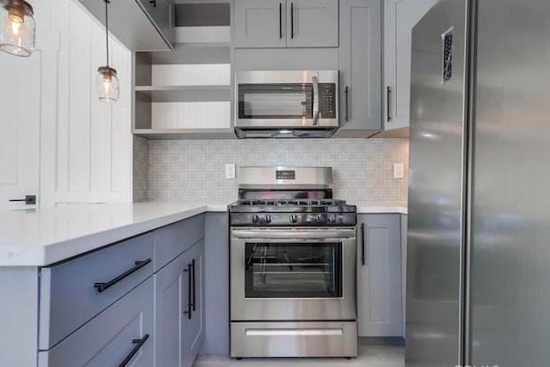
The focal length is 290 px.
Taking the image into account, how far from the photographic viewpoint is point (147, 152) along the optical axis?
89.6 inches

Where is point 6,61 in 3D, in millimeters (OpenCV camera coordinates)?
(-1875, -851, 2002)

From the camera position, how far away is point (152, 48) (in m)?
1.99

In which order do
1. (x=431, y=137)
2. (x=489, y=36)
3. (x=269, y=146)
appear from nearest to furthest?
(x=489, y=36), (x=431, y=137), (x=269, y=146)

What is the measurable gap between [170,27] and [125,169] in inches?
40.3

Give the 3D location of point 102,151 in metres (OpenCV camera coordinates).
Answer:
(-1.19, -0.22, 1.98)

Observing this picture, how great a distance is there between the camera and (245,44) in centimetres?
197

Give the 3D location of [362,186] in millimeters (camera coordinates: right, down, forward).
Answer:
(703, 25, 2312)

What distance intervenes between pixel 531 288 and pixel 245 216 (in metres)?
1.28

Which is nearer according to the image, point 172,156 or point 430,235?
point 430,235

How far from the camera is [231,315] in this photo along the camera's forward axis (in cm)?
171

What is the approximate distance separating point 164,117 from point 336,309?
1.88m

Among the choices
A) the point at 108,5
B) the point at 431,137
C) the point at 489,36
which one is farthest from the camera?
the point at 108,5

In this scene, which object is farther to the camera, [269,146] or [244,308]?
[269,146]

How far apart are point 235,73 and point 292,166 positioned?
800mm

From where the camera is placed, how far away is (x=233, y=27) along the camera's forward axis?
1.97 metres

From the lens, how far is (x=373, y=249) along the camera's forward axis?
1.80 m

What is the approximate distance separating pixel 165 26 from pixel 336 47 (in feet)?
3.77

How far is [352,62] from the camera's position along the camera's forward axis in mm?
1987

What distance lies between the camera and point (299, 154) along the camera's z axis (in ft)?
7.55

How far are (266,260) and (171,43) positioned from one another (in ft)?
5.34

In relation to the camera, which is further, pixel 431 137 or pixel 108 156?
pixel 108 156

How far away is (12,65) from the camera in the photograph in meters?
2.00
